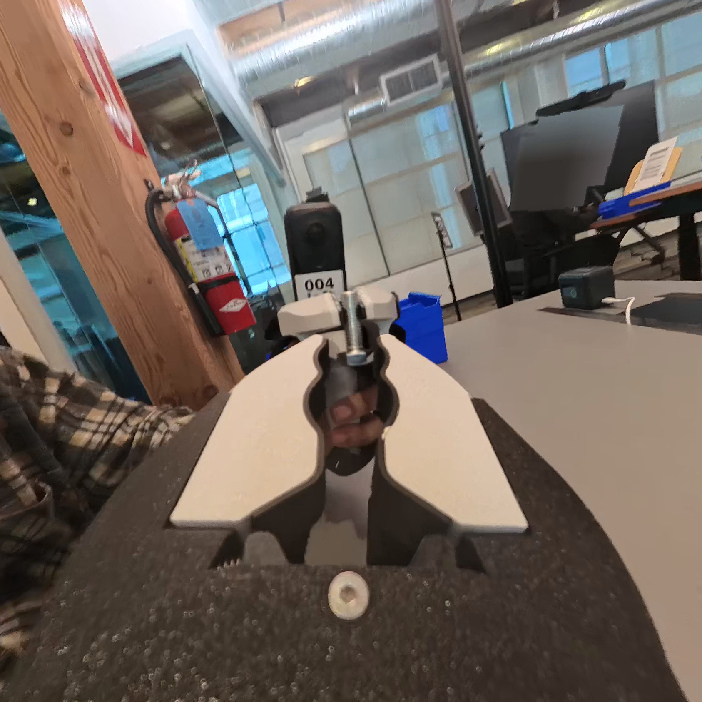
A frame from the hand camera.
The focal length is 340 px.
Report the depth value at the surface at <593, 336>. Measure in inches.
17 inches.
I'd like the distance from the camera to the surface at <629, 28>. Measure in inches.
186 inches.
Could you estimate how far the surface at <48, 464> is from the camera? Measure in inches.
13 inches.
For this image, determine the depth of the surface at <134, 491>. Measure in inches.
3 inches.
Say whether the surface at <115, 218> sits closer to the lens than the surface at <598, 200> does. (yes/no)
Yes.
